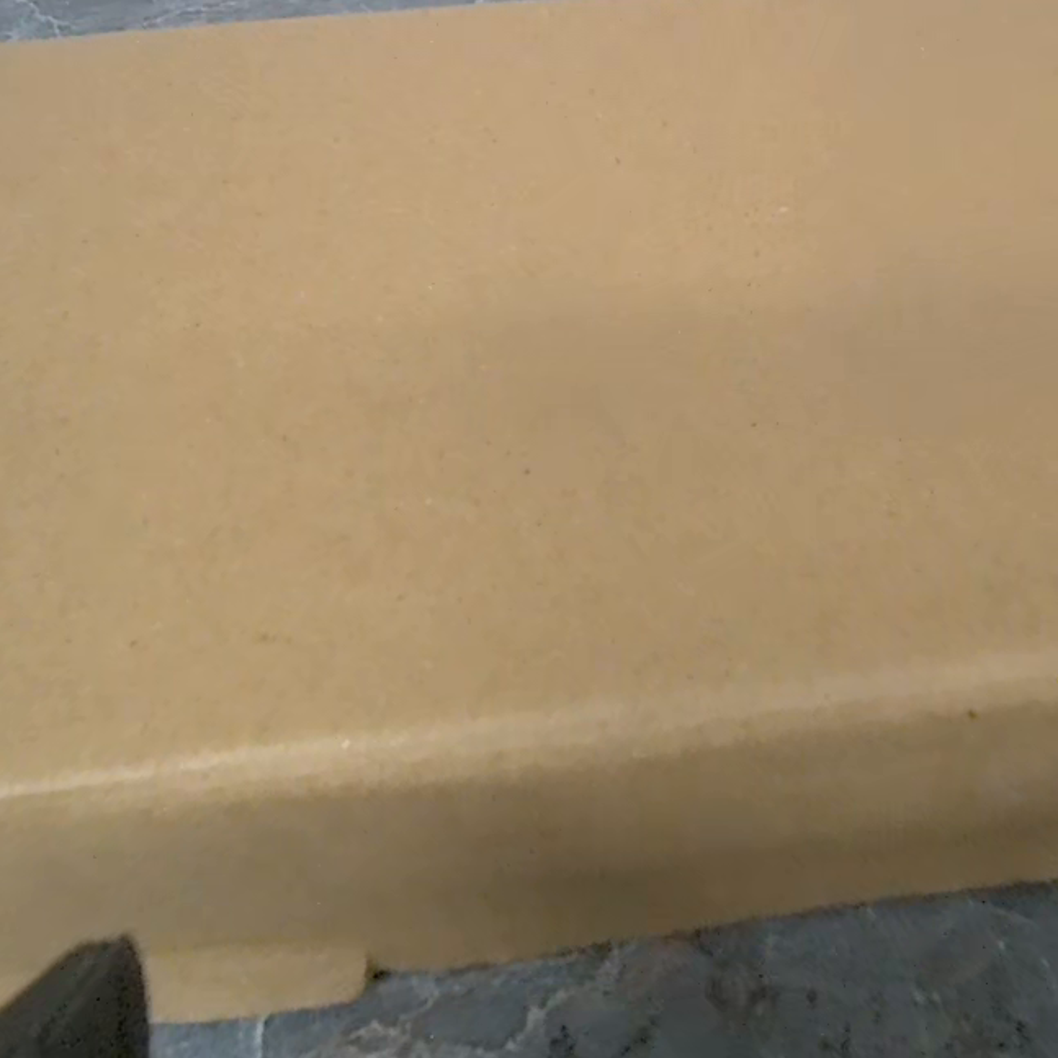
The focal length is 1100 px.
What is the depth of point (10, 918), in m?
0.14
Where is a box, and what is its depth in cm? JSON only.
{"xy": [529, 475], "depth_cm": 15.4}
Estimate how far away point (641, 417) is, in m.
0.16
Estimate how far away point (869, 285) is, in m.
0.18
